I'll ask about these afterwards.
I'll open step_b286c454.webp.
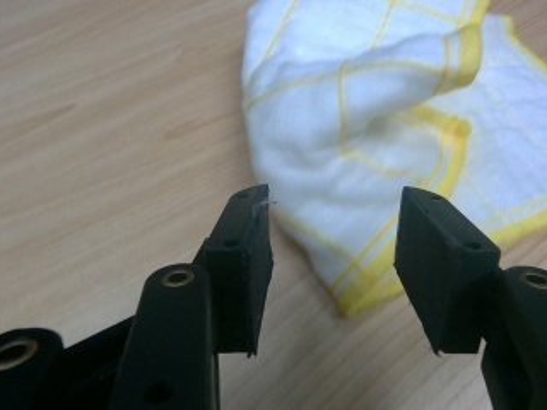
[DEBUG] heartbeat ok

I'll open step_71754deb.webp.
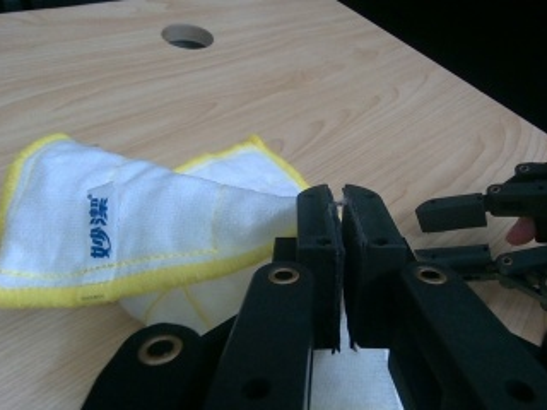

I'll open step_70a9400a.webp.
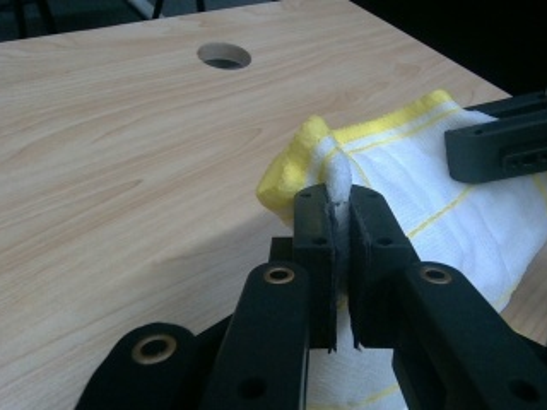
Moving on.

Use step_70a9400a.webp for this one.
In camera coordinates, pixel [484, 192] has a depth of 5.4 inches.
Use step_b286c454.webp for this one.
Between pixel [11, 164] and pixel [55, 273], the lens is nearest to pixel [55, 273].
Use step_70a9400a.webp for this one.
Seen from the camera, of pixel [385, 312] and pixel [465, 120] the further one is pixel [465, 120].
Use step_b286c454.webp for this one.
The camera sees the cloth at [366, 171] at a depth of 5.9 inches.
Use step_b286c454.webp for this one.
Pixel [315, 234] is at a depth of 5.6 inches.
